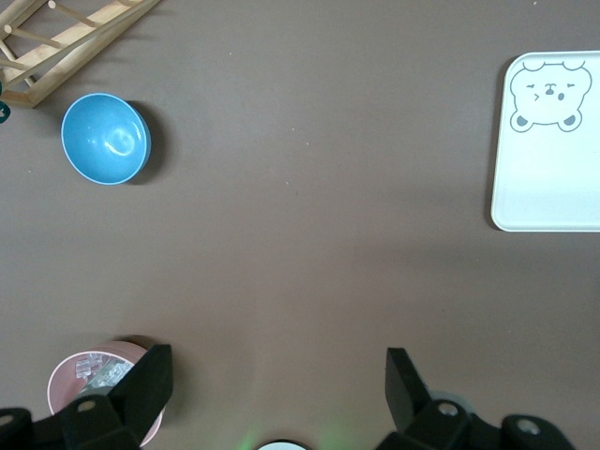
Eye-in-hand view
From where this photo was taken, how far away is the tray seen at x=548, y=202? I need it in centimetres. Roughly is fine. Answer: Approximately 57 cm.
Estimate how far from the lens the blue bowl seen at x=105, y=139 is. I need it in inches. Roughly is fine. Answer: Approximately 23 in.
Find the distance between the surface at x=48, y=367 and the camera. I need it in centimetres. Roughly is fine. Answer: Approximately 70 cm.
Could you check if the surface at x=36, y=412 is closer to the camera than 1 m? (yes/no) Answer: Yes.
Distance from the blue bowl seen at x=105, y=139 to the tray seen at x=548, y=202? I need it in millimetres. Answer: Approximately 716 mm.
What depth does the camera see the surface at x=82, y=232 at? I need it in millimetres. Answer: Approximately 635 mm.
